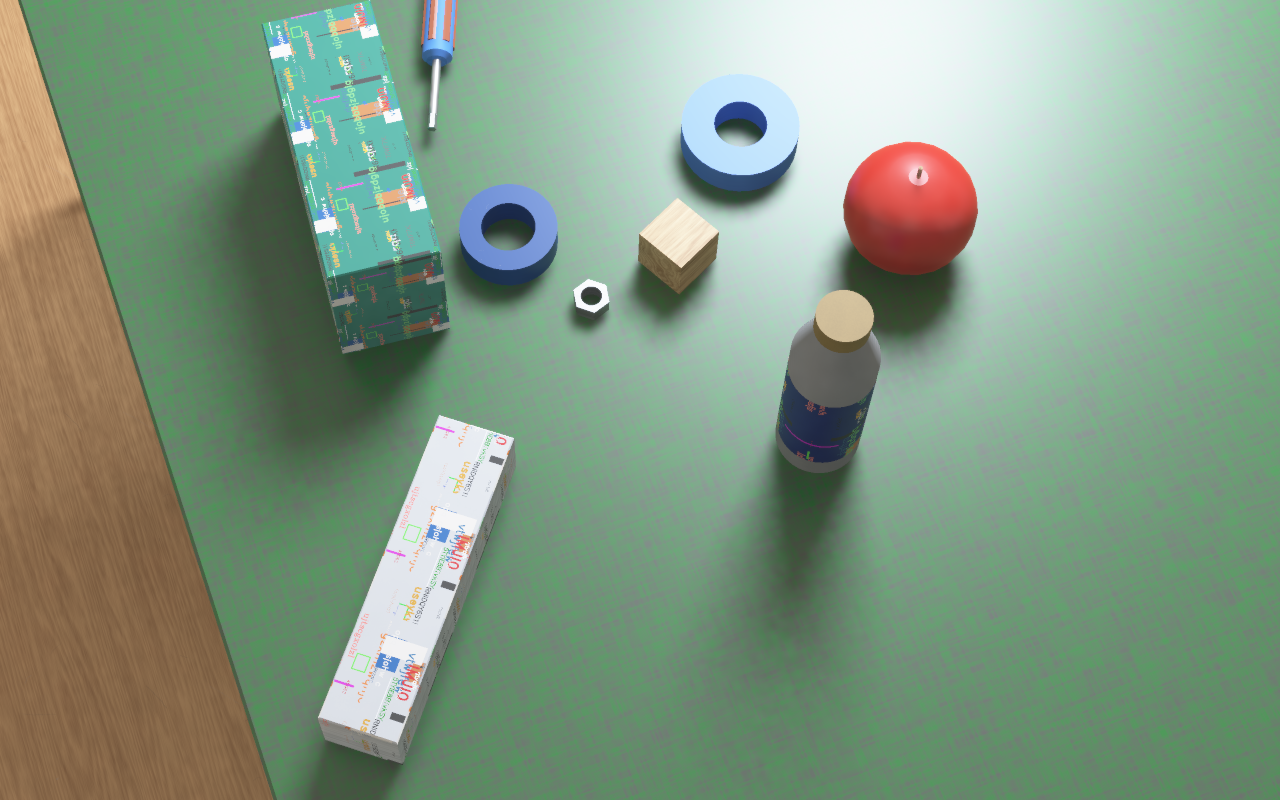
Query: What's the z-distance of the bottle located at (828, 384) from the camera (m)? Tell me briefly.
Result: It's roughly 1.19 metres from the lens.
Query: Give your best guess for how wide the box located at (418, 591) is. Measure in m. Tell me briefly.
Result: 0.05 metres, roughly.
Query: Figure out the length of the box located at (418, 591). Measure in m. Tell me briefly.
Result: I'd guess 0.19 metres.
